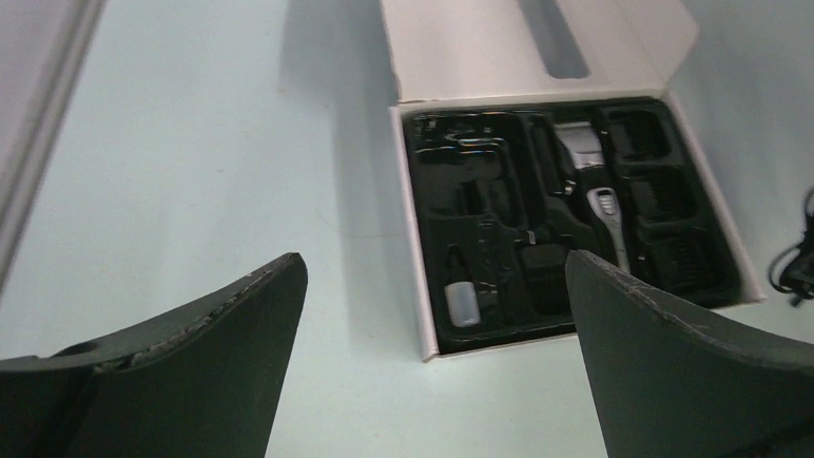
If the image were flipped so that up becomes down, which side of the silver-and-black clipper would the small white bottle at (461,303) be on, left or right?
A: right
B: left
B: left
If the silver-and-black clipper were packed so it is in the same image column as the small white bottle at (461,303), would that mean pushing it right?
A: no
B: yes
A: no
